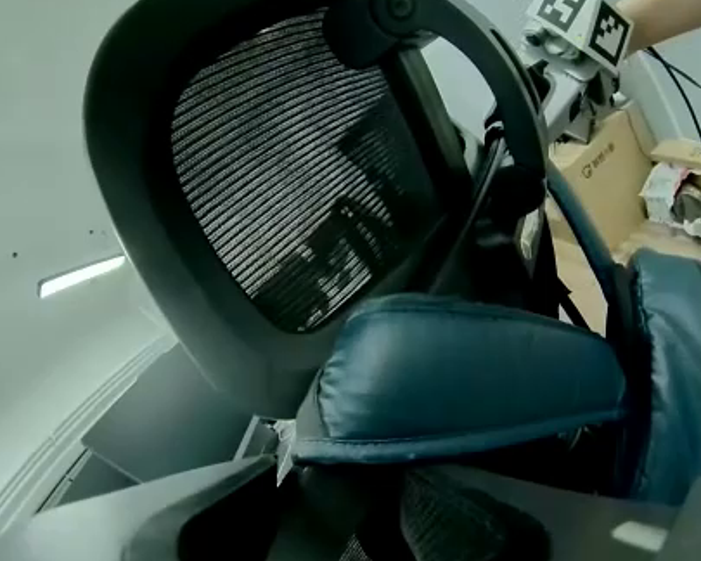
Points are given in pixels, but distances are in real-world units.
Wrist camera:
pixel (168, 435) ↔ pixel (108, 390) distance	3.12m
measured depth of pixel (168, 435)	0.41m
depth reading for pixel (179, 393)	0.51m
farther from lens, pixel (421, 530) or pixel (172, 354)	pixel (172, 354)
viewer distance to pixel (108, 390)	2.14m
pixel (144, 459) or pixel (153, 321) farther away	pixel (153, 321)
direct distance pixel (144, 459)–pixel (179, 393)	0.19m
